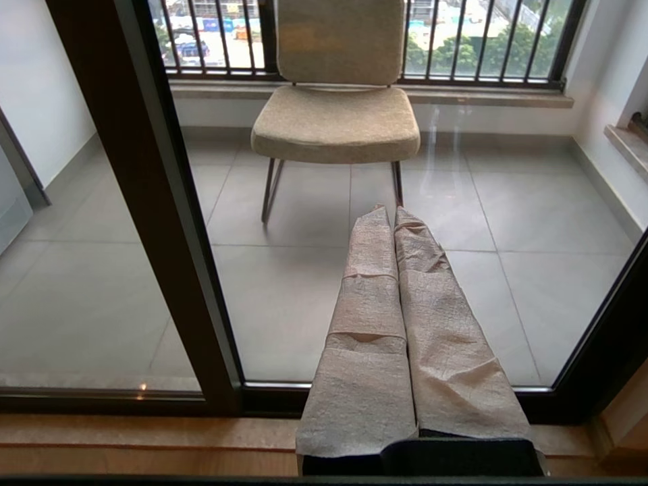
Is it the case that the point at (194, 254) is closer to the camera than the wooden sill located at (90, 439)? yes
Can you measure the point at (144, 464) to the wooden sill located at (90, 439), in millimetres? roughly 165 millimeters
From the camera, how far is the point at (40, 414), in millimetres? roughly 1163 millimeters
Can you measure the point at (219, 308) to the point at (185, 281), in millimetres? roughly 135 millimeters
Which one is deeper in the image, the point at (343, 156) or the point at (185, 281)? the point at (343, 156)
